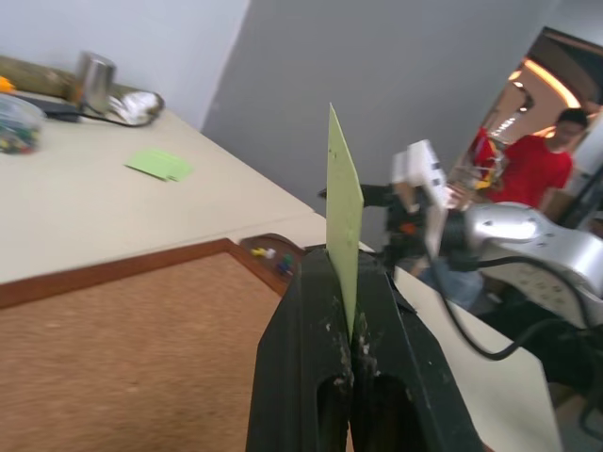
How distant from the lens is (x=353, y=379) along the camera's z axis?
0.061 metres

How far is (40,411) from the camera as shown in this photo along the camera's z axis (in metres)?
0.163

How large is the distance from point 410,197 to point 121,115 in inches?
20.97

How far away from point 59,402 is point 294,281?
16.3 cm

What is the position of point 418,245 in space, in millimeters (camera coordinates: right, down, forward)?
(95, 13, 302)

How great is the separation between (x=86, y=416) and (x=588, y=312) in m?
0.337

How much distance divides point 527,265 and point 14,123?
490 mm

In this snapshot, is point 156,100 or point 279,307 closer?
point 279,307

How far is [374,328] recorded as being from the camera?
0.209 feet

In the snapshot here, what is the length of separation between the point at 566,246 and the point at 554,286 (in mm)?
33

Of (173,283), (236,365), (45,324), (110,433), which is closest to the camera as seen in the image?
(110,433)

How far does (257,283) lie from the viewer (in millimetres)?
332

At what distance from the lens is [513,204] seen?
1.062ft

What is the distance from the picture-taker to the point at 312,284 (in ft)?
0.232

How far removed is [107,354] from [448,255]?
0.865 feet

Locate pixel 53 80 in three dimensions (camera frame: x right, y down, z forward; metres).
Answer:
(-0.370, -0.223, 0.545)

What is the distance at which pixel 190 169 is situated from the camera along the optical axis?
0.559m

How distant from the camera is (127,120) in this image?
2.003 ft

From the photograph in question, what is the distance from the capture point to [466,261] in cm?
31.2

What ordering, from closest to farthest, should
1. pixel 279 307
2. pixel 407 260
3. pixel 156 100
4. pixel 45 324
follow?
pixel 279 307, pixel 45 324, pixel 407 260, pixel 156 100

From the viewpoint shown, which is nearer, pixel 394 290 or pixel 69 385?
pixel 394 290

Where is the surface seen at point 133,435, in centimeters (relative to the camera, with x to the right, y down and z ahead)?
(-7.9, 9.7, 17.2)

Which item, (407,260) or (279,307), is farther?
(407,260)
